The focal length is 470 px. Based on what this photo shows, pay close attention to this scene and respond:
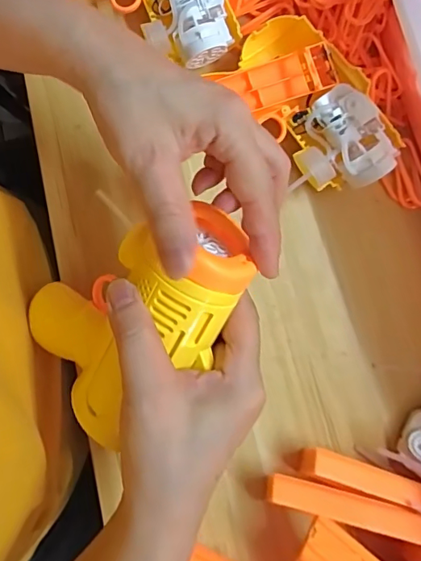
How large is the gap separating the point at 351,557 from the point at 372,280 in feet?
0.561

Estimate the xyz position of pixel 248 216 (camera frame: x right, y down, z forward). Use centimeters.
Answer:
(1.7, -3.5, 23.3)

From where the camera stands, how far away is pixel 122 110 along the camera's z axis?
7.84 inches

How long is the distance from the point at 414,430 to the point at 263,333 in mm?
112

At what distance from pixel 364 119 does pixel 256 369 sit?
0.625 ft

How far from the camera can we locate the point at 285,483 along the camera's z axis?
354 mm

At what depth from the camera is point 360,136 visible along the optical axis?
33.3cm

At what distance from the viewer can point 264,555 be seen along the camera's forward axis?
1.255ft

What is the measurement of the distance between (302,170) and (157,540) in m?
0.234

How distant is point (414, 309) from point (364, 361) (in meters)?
0.055

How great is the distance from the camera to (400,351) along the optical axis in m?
0.389

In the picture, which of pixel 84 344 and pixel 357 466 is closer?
pixel 84 344

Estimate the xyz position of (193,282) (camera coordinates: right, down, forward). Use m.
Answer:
(-0.011, -0.003, 0.237)

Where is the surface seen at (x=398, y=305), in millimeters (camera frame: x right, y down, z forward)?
(134, 8, 392)

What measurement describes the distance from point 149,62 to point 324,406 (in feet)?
0.919

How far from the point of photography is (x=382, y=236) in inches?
15.29

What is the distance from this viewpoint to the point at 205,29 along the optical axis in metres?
0.302

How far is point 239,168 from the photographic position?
0.222 metres

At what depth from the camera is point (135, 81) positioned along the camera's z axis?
0.196 meters
